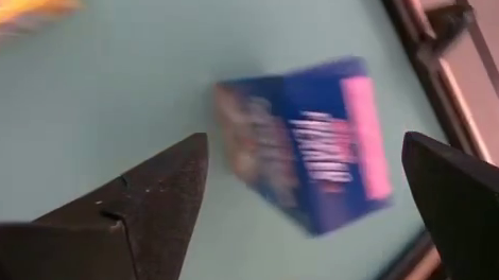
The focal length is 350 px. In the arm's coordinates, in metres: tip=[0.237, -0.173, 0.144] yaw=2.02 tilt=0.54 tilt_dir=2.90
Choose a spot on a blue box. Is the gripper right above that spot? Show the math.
Blue box: at (310, 143)
Going straight down, the gripper lands at: (233, 134)
Error right in the picture ≈ 0.013 m
Error up in the picture ≈ 0.001 m
Picture right, in the arm's axes = (cos(yaw), sin(yaw)) = (cos(2.02), sin(2.02)) = (-0.434, 0.901)
Picture up, in the arm's axes = (-sin(yaw), cos(yaw)) = (-0.901, -0.434)
Move = error right × picture right + error up × picture up = 0.013 × (-0.434, 0.901) + 0.001 × (-0.901, -0.434) = (-0.007, 0.011) m
Target = tip + move = (0.237, -0.173) + (-0.007, 0.011) = (0.230, -0.162) m
Length of the move = √((-0.007)² + 0.011²) = 0.013 m
Lined up (within 0.02 m)? 0.013 < 0.02, so yes
